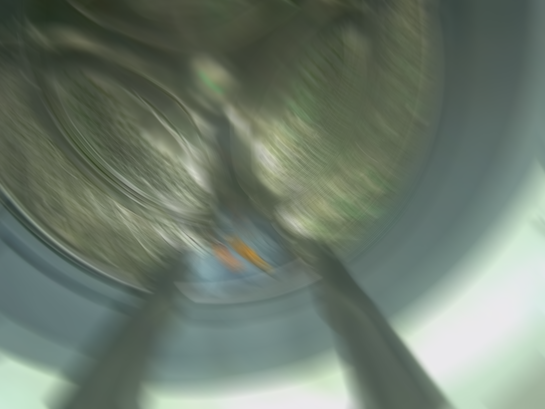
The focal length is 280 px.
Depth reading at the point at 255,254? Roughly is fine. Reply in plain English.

I'd estimate 32 centimeters.

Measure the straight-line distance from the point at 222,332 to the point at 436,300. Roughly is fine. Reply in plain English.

Somewhere around 15 centimeters.

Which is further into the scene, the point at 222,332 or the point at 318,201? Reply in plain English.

Probably the point at 318,201.

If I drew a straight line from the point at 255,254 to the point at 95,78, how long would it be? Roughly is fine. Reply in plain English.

My estimate is 32 centimeters.

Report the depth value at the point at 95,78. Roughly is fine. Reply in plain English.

36 centimeters.

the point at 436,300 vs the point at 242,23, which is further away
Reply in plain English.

The point at 242,23, by depth.

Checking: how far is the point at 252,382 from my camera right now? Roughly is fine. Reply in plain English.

Looks like 20 centimeters.

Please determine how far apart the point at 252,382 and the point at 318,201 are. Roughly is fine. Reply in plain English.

Somewhere around 30 centimeters.

